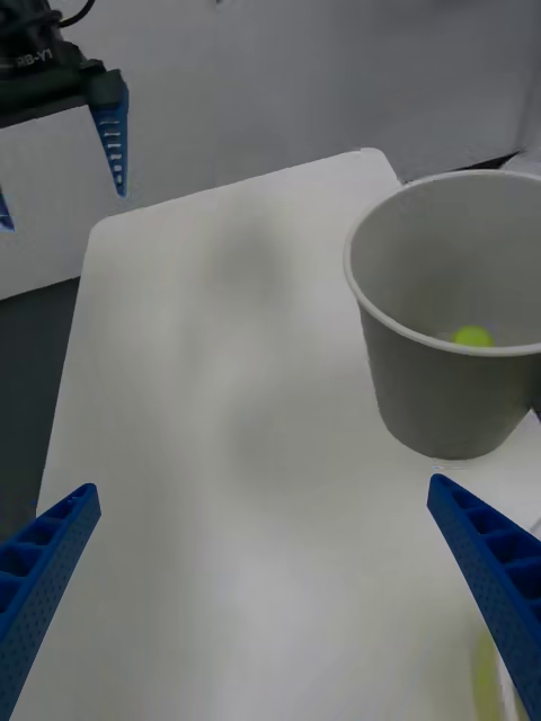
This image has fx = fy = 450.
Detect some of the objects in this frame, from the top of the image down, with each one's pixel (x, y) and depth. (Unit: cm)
gray bucket: [443, 274]; 47.8 cm
yellow-green ball: [472, 336]; 49.5 cm

